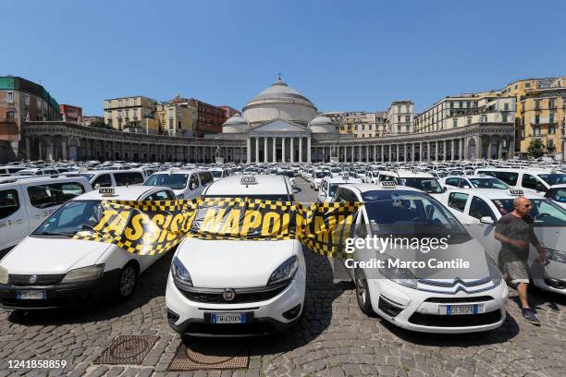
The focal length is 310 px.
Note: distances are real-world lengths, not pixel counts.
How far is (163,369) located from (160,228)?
268 centimetres

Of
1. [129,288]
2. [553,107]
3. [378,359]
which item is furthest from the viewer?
[553,107]

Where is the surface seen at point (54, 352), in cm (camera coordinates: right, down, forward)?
(-292, 209, 401)

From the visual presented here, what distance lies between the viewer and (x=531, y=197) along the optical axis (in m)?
6.58

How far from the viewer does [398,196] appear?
6078mm

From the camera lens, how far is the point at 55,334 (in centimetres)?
443

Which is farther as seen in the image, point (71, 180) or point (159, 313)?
point (71, 180)

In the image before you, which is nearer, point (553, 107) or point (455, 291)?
point (455, 291)

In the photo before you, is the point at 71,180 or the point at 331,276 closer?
the point at 331,276

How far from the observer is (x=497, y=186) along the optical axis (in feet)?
43.7

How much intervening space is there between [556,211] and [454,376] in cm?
467

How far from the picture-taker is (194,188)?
41.6ft

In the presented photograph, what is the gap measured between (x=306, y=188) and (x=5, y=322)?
77.1 feet

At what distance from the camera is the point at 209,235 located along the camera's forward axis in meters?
5.00

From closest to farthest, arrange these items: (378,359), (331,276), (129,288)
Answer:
(378,359)
(129,288)
(331,276)

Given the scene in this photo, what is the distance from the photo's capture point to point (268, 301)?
12.4 feet

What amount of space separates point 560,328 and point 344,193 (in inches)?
168

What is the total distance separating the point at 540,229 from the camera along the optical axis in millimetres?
5520

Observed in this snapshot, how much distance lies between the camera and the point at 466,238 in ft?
15.8

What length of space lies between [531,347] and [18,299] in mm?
6923

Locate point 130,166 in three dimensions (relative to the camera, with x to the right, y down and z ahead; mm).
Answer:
(-18345, -2621, 37906)

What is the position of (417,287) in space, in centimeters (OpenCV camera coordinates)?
(169, 125, 396)

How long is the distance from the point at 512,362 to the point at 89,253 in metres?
5.95
